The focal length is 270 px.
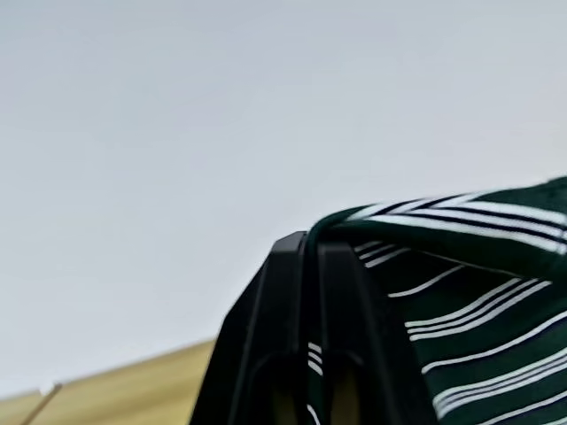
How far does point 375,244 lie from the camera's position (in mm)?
87

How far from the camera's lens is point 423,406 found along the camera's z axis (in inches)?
1.83

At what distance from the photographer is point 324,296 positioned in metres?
0.062

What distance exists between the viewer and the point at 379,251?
0.089 meters

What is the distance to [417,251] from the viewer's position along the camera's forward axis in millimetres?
89

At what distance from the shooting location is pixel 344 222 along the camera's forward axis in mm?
83

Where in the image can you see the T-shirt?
(461, 310)

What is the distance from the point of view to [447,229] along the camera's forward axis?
8.4 centimetres

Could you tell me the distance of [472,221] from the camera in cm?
8.4
